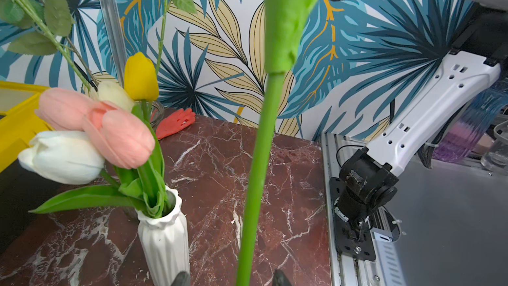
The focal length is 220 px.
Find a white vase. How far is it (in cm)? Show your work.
Position in the image: (165, 251)
Edges: (141, 245), (187, 234)
Apparent span = √((187 - 141)² + (245 - 234)²) = 47 px
Physical span ≈ 5.6 cm
Depth = focal length × physical span / apparent span = 220 × 5.6 / 47 = 26.2 cm
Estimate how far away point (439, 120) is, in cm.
35.3
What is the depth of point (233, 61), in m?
0.70
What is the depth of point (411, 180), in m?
0.60
